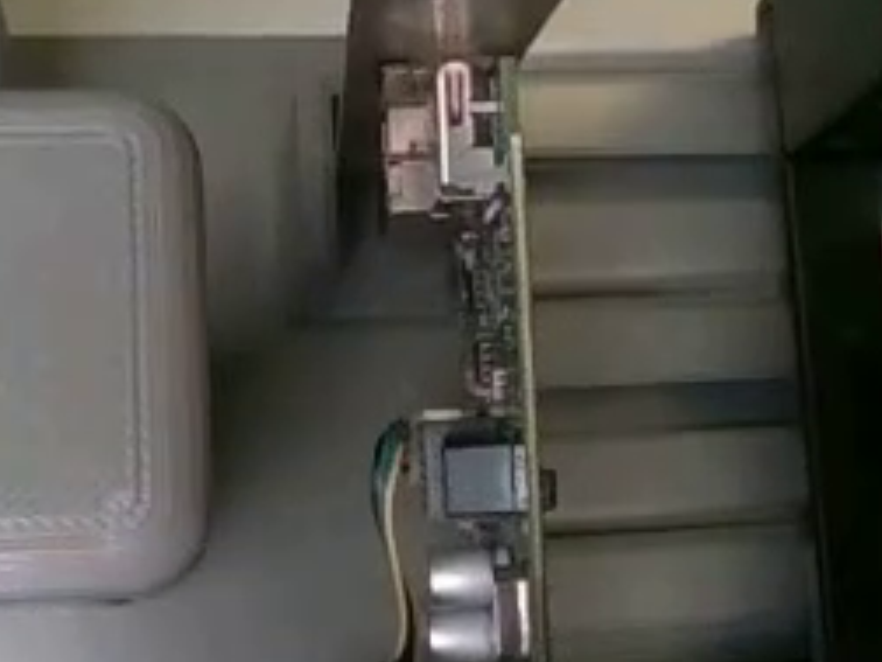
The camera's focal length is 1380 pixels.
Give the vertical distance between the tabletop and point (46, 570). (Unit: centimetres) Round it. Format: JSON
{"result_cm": 14}
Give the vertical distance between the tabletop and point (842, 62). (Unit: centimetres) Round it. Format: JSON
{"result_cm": 3}
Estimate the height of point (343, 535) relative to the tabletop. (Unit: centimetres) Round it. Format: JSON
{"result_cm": 0}
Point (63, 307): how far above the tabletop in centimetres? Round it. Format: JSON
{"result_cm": 14}
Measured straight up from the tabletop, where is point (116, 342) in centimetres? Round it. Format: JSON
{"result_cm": 14}
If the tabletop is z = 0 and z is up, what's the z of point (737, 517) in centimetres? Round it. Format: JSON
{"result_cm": 0}
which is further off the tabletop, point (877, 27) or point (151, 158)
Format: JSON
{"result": "point (151, 158)"}
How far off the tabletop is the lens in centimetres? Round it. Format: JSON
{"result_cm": 21}
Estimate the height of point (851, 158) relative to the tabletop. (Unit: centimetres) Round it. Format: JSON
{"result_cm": 2}
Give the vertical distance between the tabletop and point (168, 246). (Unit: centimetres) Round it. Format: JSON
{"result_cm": 14}
